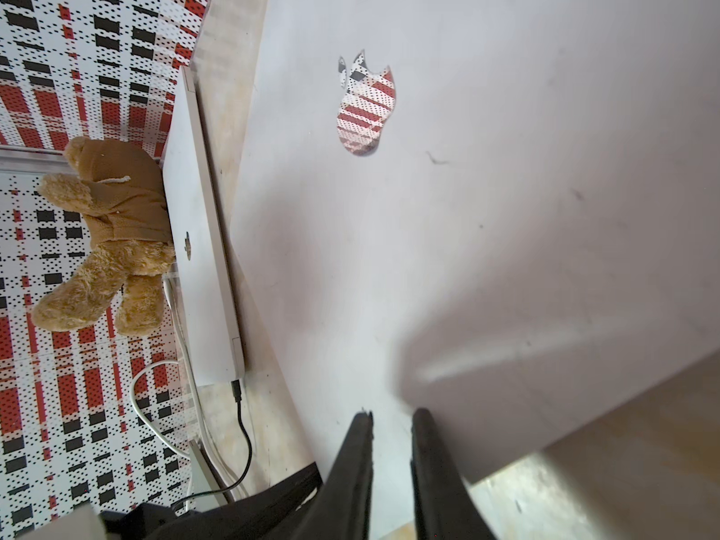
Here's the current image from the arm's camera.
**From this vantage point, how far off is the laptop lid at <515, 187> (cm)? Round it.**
Somewhere near 7 cm.

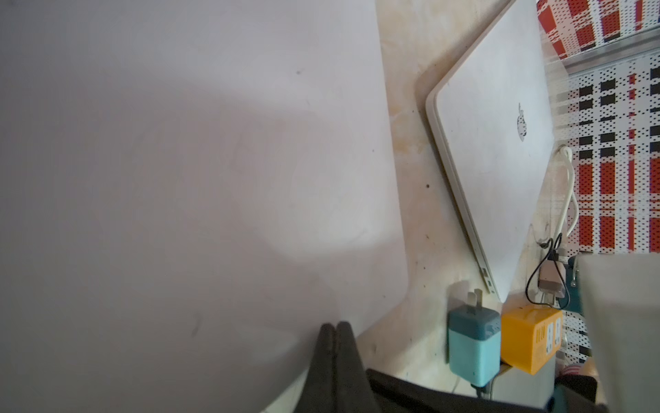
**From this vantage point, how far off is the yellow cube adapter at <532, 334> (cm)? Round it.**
Somewhere near 24 cm.

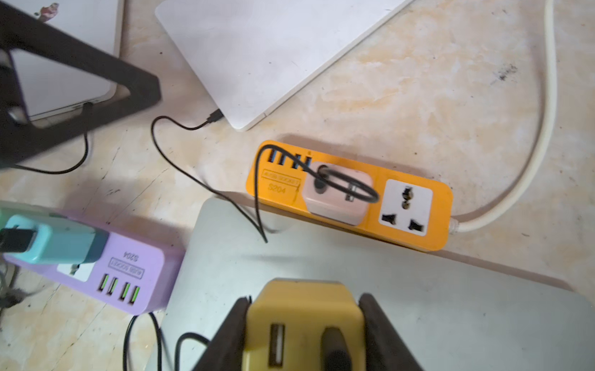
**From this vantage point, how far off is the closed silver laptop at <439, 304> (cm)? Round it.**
Somewhere near 17 cm.

